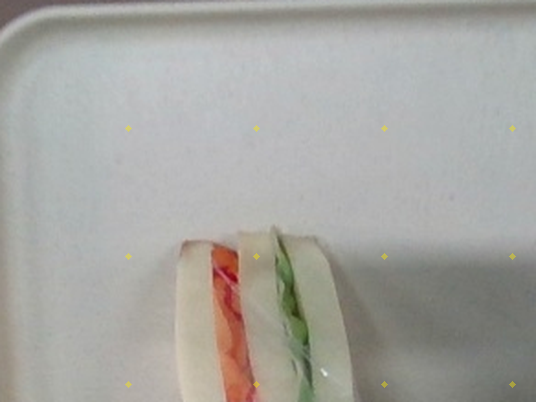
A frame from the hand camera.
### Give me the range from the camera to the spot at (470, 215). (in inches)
approx. 9.0 inches

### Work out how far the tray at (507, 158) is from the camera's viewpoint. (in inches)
approx. 9.0 inches

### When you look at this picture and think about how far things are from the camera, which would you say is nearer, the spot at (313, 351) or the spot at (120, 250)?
the spot at (313, 351)

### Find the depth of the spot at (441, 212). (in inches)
approx. 9.1 inches

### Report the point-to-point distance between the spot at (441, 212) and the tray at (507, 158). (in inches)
approx. 1.0 inches

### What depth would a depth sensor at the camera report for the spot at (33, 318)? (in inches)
approx. 9.6 inches

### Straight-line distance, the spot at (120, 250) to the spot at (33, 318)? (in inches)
approx. 1.6 inches

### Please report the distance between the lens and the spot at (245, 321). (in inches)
approx. 8.1 inches

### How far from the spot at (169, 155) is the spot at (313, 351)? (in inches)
approx. 3.2 inches

